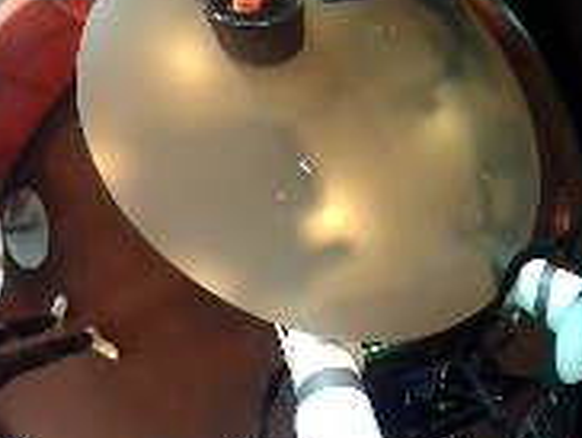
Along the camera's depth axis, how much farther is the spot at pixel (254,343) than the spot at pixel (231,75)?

Around 29.1 inches.

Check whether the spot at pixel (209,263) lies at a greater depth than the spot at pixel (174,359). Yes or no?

No.

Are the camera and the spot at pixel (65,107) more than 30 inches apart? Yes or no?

Yes.

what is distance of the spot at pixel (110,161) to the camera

Around 11.7 inches.

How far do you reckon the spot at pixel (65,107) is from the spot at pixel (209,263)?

Around 59.1 inches.

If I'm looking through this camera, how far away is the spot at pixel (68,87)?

Around 37.1 inches.

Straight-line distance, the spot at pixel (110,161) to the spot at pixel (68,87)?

Around 53.3 inches.

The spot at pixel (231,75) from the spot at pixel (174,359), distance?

Around 50.2 inches.

